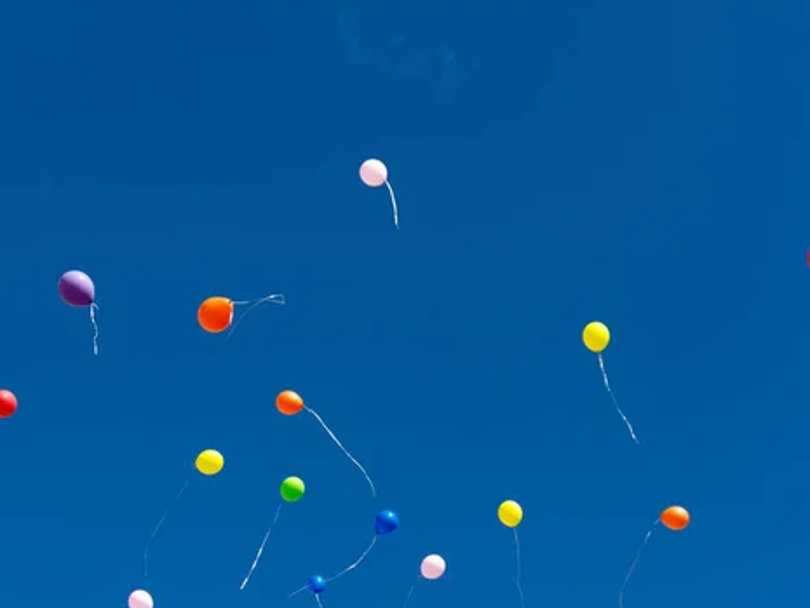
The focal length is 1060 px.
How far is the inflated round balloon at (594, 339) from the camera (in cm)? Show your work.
Edge pixels: (596, 321), (596, 353)
Real size ≈ 32.2 cm
Size in pixels = 353 - 321 = 32 px
Depth = focal length · real size / size in pixels = 1060 · 32.2 / 32 = 1066.6 cm
